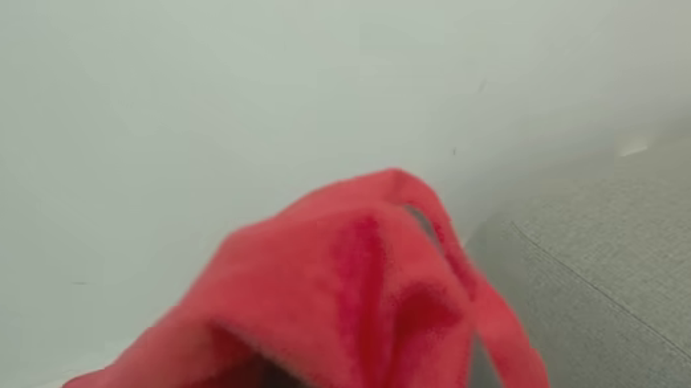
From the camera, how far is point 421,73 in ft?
2.613

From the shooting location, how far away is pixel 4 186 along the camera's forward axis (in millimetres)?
602

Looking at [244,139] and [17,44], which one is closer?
[17,44]

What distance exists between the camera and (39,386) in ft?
2.386

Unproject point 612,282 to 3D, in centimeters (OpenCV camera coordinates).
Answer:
(22.6, 7.5, 54.3)

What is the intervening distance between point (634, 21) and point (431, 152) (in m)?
0.390

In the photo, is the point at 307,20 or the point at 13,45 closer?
the point at 13,45

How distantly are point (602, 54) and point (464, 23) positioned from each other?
0.292 metres

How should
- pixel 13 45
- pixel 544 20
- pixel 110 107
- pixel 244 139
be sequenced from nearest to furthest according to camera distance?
pixel 13 45, pixel 110 107, pixel 244 139, pixel 544 20

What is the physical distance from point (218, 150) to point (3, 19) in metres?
0.244

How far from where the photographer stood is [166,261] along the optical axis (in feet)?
2.419

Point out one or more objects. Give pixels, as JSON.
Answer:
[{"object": "clothing", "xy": [332, 306]}]

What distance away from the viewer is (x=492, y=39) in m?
0.829

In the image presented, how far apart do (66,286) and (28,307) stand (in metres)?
0.042

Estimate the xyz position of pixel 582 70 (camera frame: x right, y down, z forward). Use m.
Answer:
(0.357, -0.185, 0.957)

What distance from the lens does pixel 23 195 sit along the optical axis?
61.5cm

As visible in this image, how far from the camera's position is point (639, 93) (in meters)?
1.063

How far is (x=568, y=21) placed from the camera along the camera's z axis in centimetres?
88.8
